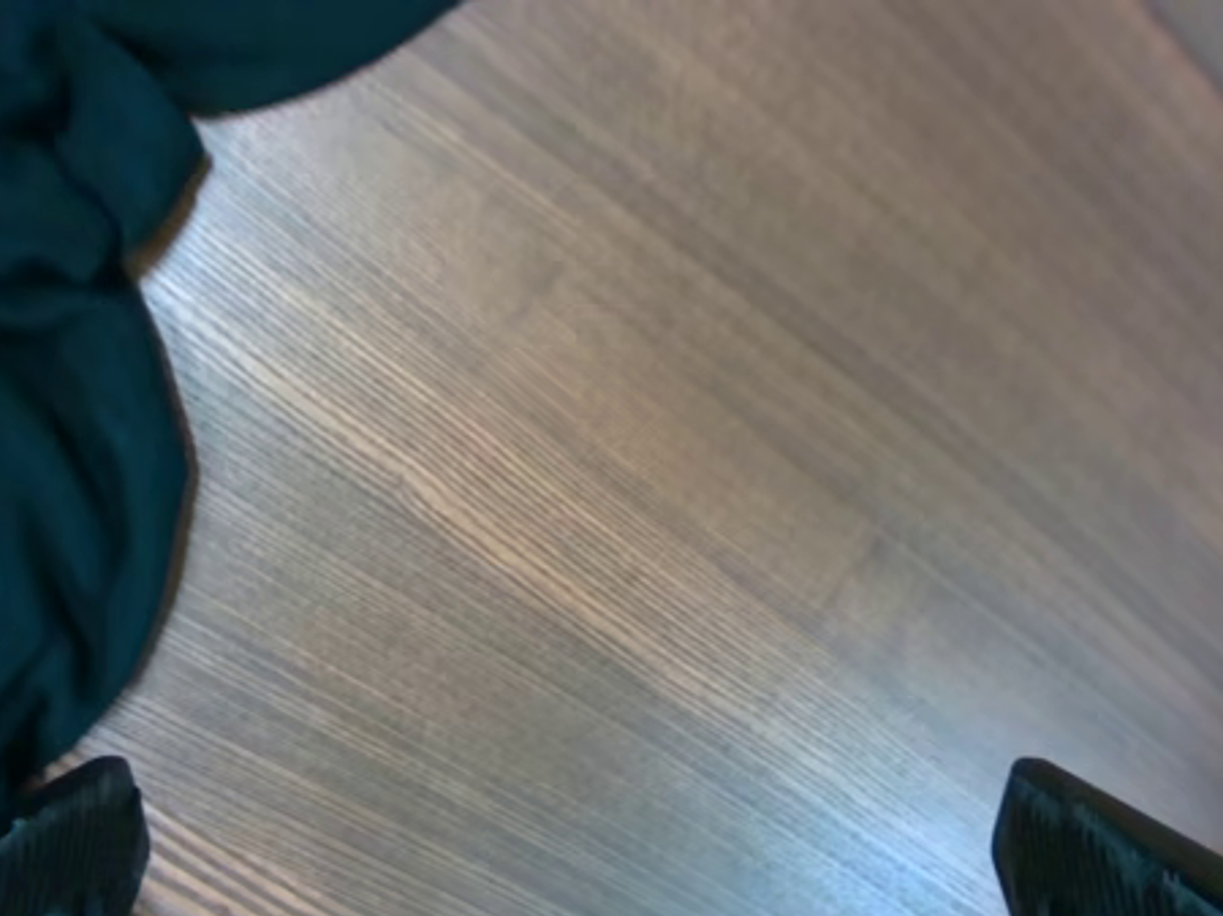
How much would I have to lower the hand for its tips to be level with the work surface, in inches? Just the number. 8.2
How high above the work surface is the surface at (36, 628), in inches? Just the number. 0.7
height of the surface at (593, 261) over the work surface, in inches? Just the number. 0.0
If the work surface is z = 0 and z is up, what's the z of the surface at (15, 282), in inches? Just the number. 0.8
